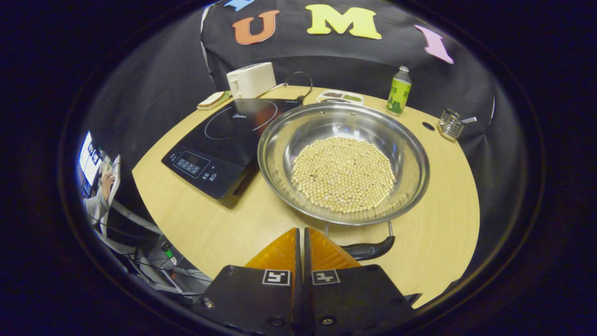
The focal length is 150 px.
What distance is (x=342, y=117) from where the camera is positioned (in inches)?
11.89

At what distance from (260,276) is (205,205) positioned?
23.3 centimetres

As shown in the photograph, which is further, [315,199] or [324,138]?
[324,138]

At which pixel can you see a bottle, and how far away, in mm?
(399,96), 338 mm

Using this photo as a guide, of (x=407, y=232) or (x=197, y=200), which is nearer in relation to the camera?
(x=407, y=232)

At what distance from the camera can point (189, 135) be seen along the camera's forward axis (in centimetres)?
30.5

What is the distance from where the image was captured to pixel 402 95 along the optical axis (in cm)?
33.0

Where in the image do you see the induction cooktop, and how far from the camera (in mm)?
(227,139), 275 mm

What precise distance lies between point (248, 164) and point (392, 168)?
0.258m

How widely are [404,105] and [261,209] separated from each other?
1.746ft

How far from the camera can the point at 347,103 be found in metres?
0.287

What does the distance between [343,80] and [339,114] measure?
49.6 cm

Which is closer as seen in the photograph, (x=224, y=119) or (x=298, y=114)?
(x=298, y=114)

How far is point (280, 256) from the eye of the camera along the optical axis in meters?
0.093

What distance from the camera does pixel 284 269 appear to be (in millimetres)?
76

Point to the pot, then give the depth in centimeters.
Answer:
(343,164), 26.5 centimeters

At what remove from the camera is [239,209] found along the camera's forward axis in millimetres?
230

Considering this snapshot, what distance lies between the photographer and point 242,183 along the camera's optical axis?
0.264 metres

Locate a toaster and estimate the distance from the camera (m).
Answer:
(251, 79), 0.453 m

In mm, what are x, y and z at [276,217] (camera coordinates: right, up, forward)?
(-37, -80, 220)

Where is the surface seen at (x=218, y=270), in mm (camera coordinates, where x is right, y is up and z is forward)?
(-125, -172, 156)
